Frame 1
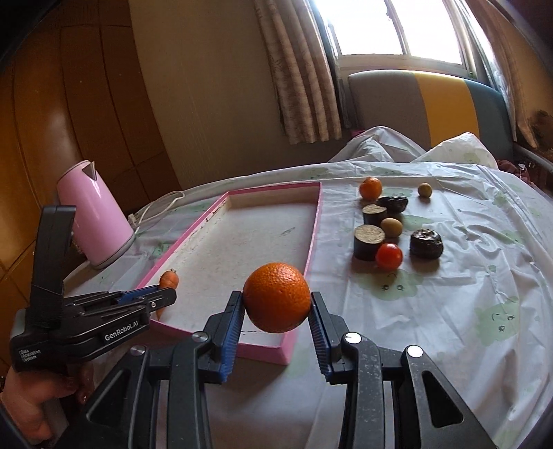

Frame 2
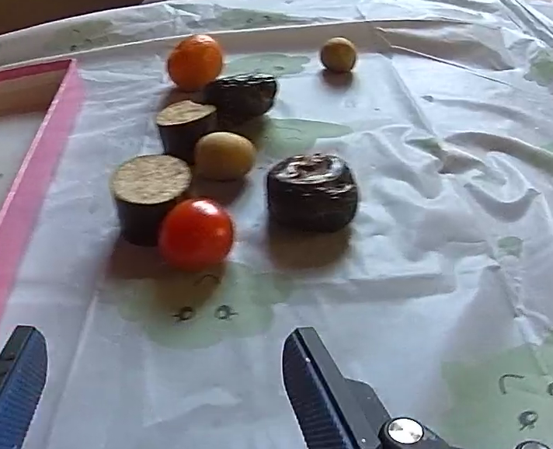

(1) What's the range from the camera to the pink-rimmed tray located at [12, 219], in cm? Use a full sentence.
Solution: The pink-rimmed tray located at [12, 219] sits 18.6 cm from the camera.
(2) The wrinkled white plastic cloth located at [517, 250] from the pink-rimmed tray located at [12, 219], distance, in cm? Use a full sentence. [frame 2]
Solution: The distance from the wrinkled white plastic cloth located at [517, 250] to the pink-rimmed tray located at [12, 219] is 22.2 cm.
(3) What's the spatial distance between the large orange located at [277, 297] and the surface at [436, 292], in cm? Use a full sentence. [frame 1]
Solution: The surface at [436, 292] lies at a distance from the large orange located at [277, 297] of about 16.0 cm.
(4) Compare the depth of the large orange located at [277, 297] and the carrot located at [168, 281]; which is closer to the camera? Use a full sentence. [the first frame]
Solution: Comparing how far the large orange located at [277, 297] and the carrot located at [168, 281] are from the camera, the nearer is the large orange.
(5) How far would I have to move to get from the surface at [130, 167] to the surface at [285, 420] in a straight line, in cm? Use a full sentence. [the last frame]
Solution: A string stretched from the surface at [130, 167] to the surface at [285, 420] would measure 12.7 cm.
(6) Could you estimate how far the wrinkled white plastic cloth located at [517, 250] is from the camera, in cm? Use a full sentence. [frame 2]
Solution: Measured from the camera, the wrinkled white plastic cloth located at [517, 250] is 19.1 cm away.
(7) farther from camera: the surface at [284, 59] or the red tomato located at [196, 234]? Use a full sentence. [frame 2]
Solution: Of the surface at [284, 59] and the red tomato located at [196, 234], the more distant from the viewpoint is the surface at [284, 59].
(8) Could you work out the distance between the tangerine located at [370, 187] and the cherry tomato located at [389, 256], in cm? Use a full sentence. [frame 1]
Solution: From the tangerine located at [370, 187] to the cherry tomato located at [389, 256] it is 16.4 cm.
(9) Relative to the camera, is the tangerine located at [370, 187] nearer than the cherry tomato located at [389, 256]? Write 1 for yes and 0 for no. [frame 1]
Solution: 0
